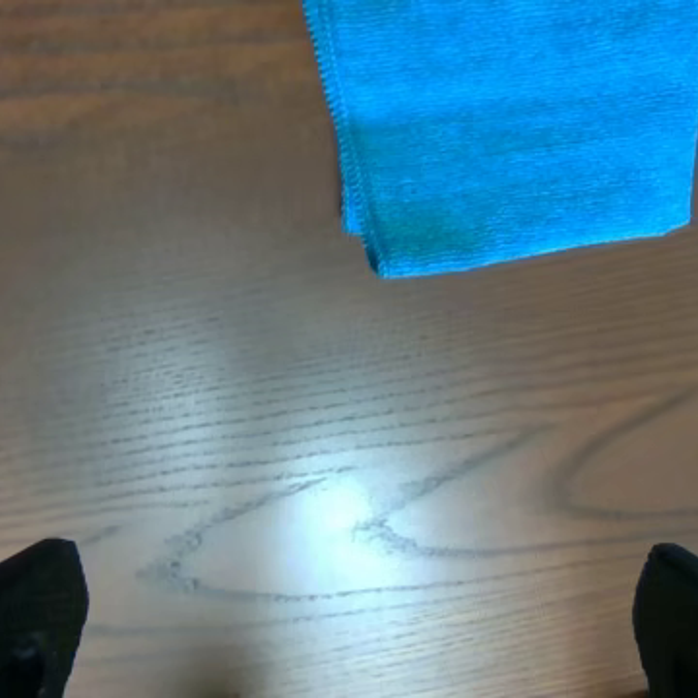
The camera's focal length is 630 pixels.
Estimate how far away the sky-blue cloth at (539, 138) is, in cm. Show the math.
Actual span ≈ 14.5 cm
Edges: (338, 138), (697, 138)
Span in pixels = 697 - 338 = 359 px
Depth = focal length × actual span / span in pixels = 630 × 14.5 / 359 = 25.4 cm
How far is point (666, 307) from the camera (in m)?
0.305
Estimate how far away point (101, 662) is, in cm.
34.3
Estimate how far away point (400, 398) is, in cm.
30.9
